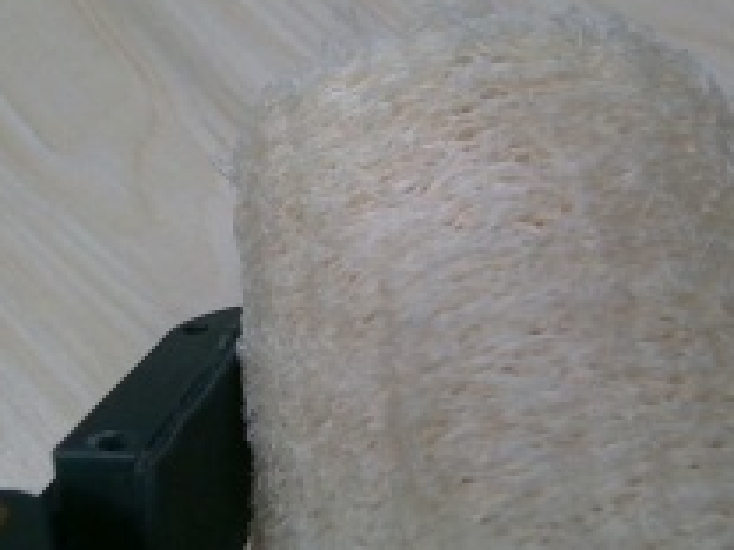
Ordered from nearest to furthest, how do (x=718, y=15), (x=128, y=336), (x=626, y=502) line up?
(x=626, y=502) → (x=128, y=336) → (x=718, y=15)

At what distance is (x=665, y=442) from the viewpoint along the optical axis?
63mm

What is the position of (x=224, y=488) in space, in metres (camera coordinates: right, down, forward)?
(-0.015, 0.022, 0.082)

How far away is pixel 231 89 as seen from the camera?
0.634 feet

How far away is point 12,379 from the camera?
163mm

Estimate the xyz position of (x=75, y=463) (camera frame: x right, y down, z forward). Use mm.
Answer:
(-25, 16, 68)

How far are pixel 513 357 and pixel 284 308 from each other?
2.5 cm

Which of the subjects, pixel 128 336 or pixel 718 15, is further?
pixel 718 15

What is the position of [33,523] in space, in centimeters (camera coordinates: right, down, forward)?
(-2.7, 2.0, 6.5)

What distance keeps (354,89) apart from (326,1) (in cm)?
13.6

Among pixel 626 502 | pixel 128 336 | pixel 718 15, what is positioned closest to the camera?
pixel 626 502

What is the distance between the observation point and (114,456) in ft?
0.221

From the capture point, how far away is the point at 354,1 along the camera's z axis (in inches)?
8.05

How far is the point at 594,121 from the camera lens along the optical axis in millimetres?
75

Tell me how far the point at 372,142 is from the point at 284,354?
0.91 inches

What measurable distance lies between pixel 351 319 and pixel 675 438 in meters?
0.031

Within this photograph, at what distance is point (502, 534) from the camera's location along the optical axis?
61mm

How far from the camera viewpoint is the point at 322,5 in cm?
20.4

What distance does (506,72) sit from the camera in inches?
2.99

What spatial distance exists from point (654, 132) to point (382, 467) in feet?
0.141

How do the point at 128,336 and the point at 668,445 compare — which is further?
the point at 128,336

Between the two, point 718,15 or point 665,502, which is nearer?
point 665,502
